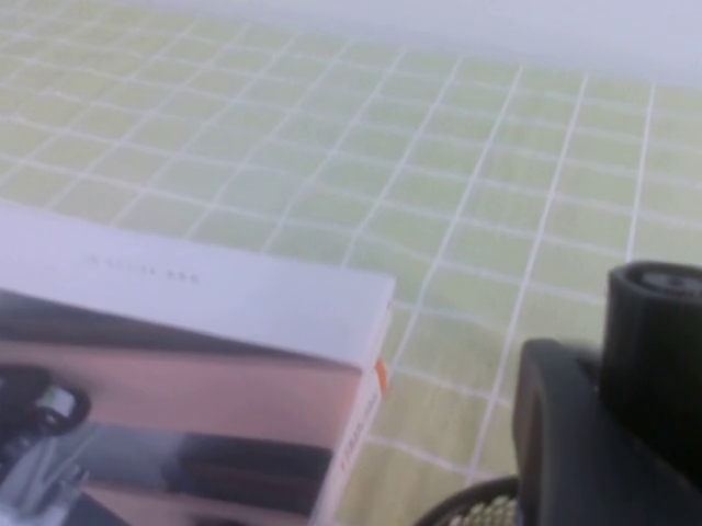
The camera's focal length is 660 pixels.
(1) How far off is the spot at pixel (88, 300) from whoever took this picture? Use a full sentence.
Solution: In camera coordinates, the spot at pixel (88, 300) has a depth of 25.6 cm.
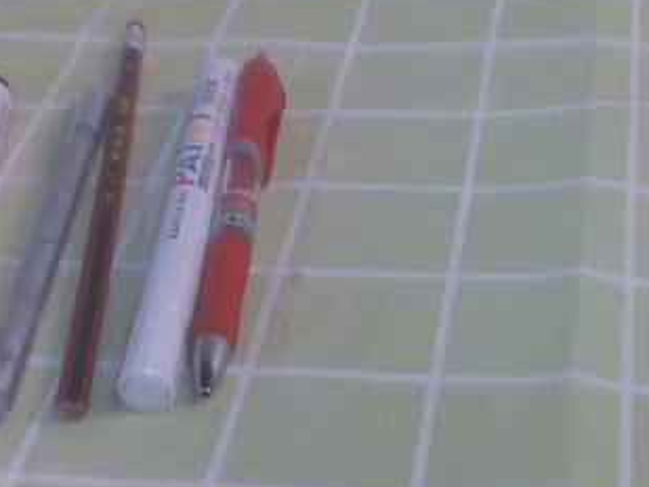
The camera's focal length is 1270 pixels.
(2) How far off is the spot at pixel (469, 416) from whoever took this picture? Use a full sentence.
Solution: In camera coordinates, the spot at pixel (469, 416) has a depth of 30.3 cm.
